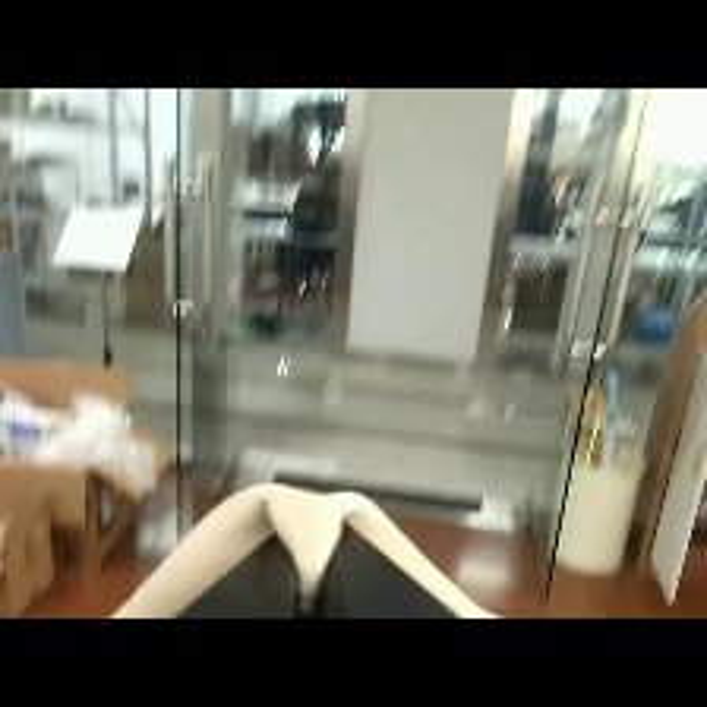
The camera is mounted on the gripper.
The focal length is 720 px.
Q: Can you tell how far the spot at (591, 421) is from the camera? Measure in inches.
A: 109.8
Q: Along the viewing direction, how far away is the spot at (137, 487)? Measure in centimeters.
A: 248.4
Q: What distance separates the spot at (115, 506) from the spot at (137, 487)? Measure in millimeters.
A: 150
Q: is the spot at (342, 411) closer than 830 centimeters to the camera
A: Yep.
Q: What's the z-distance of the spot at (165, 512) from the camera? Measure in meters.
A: 2.800
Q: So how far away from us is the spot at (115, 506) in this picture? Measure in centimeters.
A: 256.8
